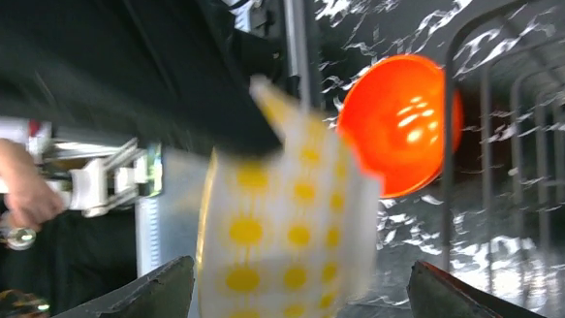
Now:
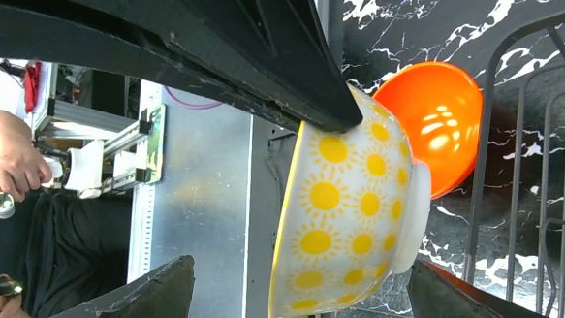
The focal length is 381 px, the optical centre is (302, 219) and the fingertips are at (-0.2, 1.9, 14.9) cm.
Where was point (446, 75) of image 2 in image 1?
[414, 67]
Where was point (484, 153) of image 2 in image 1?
[449, 146]
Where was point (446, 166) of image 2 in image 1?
[424, 157]
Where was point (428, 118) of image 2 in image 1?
[404, 111]
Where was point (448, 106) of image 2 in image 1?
[421, 97]
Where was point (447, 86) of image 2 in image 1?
[417, 78]
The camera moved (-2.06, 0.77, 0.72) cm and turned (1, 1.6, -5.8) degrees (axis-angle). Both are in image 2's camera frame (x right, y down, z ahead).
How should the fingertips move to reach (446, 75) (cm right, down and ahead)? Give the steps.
Same point in image 1: (414, 67)
Lens distortion: small
Corrected for the turn = (414, 67) rotated by (-1, -1.6, 5.8) degrees = (416, 87)
Shift in x = 416 − 446 = -30 px
Pixels from centre = 416 − 302 = 114 px
Depth = (focal length × move right − pixels from centre × move ahead) ÷ shift = (381 × (-2.06) − 114 × 0.72) ÷ (-30) = (-784.86 − 82.08) ÷ (-30) = -866.94 ÷ (-30) = 28.9 cm
Right of the camera = (x − centre x) × depth ÷ focal length = (446 − 302) × 28.9 ÷ 381 = 10.9 cm
Down from the camera = (y − centre y) × depth ÷ focal length = (75 − 219) × 28.9 ÷ 381 = -10.9 cm
Offset = (right, down, depth) − fingertips = (10.9, -10.9, 28.9) − (-0.2, 1.9, 14.9) = (11.1, -12.8, 14.0) cm
If I closed now, would that point be between the fingertips? no
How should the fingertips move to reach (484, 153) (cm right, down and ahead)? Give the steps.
Same point in image 1: (449, 146)
Lens distortion: small
Corrected for the turn = (449, 146) rotated by (-1, -1.6, 5.8) degrees = (443, 168)
Shift in x = 443 − 484 = -41 px
Pixels from centre = 443 − 302 = 141 px
Depth = (focal length × move right − pixels from centre × move ahead) ÷ shift = (381 × (-2.06) − 141 × 0.72) ÷ (-41) = (-784.86 − 101.52) ÷ (-41) = -886.38 ÷ (-41) = 21.6 cm
Right of the camera = (x − centre x) × depth ÷ focal length = (484 − 302) × 21.6 ÷ 381 = 10.3 cm
Down from the camera = (y − centre y) × depth ÷ focal length = (153 − 219) × 21.6 ÷ 381 = -3.7 cm
Offset = (right, down, depth) − fingertips = (10.3, -3.7, 21.6) − (-0.2, 1.9, 14.9) = (10.5, -5.6, 6.7) cm
If I closed now, would that point be between the fingertips? no
